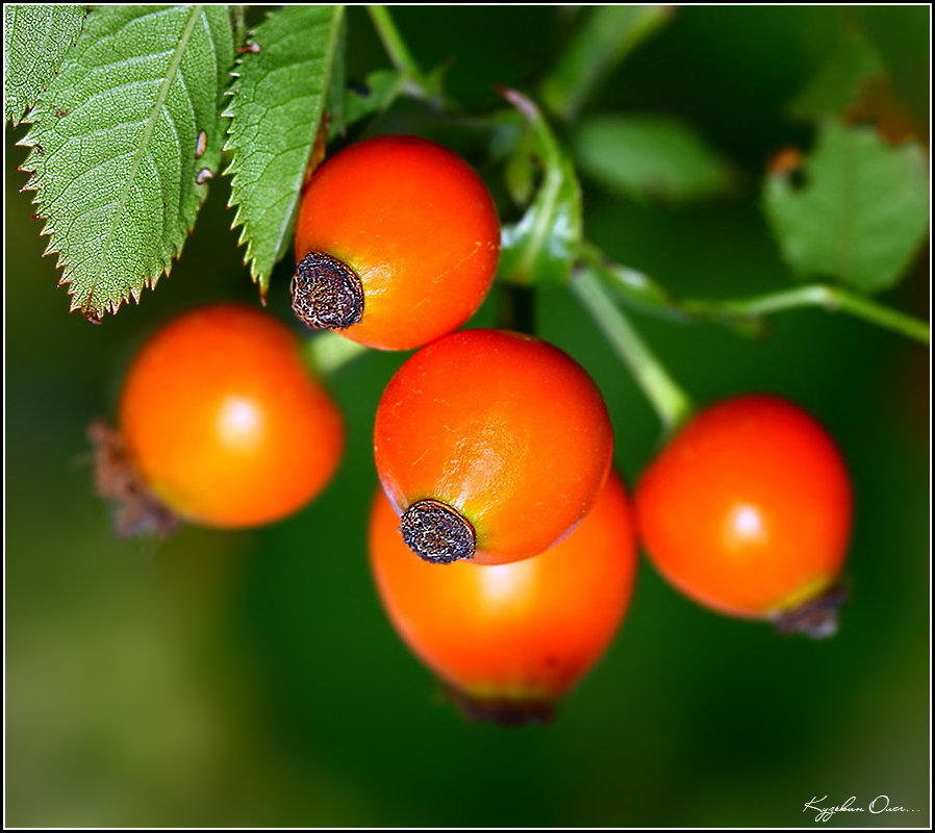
the blurred leaf in background at (853, 208) physical width	11 mm
the blurred leaf in background at (853, 208) → the green branch at (753, 305) length	11 mm
depth of the blurred leaf in background at (853, 208)	90 mm
measured depth of the green leaf at (127, 147)	68 mm
